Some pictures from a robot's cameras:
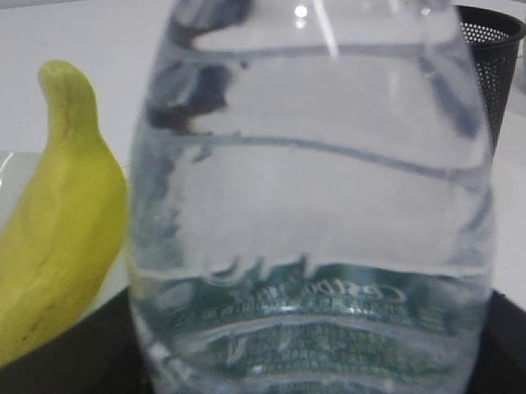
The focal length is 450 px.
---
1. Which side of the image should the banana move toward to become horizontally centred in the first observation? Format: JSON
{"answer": "right"}
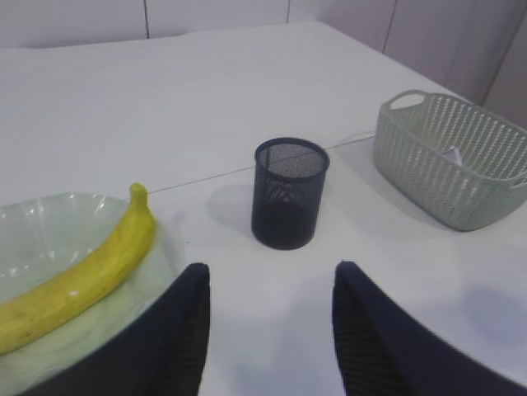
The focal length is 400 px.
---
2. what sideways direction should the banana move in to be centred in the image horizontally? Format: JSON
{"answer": "right"}
